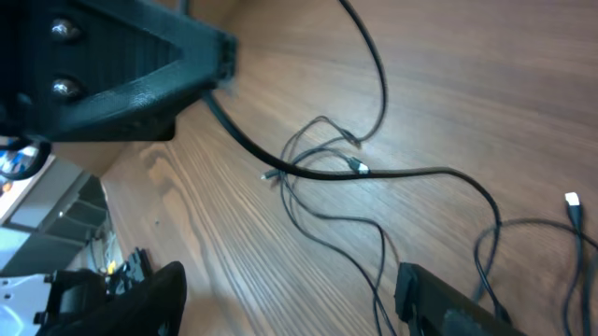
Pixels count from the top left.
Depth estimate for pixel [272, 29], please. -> Looks like 0.691 metres.
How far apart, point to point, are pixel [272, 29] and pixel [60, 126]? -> About 0.653 metres apart.
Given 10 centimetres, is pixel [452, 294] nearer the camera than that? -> yep
